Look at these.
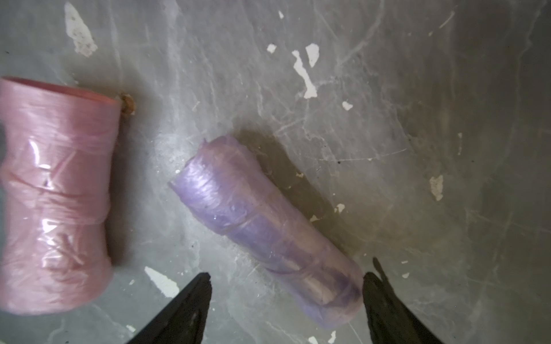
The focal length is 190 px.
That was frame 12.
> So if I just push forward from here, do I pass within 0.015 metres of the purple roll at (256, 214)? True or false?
false
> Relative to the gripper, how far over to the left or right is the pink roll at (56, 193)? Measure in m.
0.100 to the left
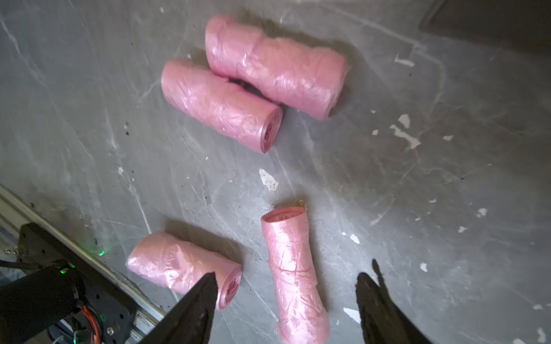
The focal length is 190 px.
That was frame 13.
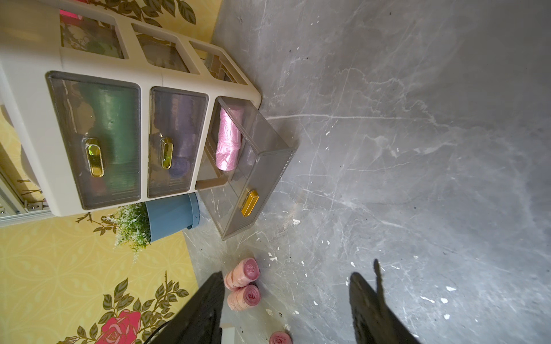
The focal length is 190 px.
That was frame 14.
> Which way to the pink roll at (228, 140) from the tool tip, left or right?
left
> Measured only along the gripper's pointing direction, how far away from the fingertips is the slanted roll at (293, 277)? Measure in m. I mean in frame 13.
0.037
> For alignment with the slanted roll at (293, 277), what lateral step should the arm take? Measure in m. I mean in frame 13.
0.009 to the right
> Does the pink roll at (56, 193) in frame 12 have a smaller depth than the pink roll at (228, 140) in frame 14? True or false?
true
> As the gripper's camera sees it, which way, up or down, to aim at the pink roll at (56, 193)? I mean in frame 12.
up
